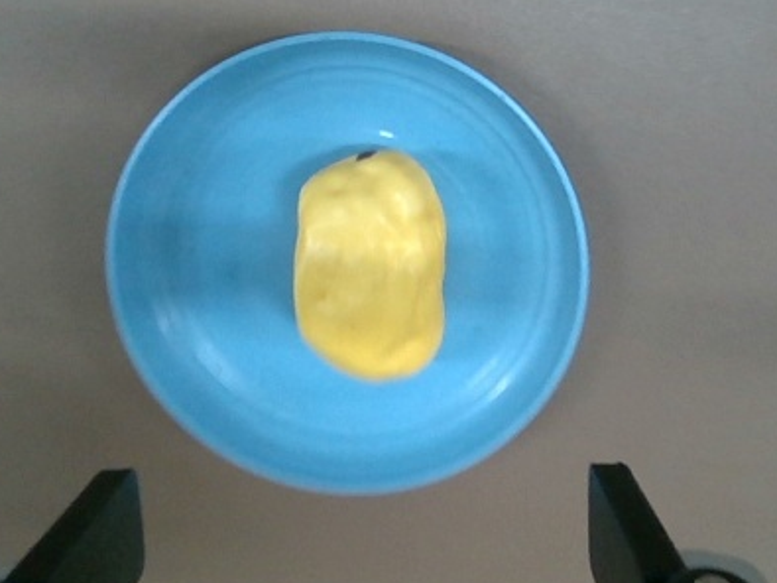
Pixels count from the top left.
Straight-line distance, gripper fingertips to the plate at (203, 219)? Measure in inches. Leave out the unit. 7.3
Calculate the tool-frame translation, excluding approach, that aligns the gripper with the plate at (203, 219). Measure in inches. left 3.0, up 1.4
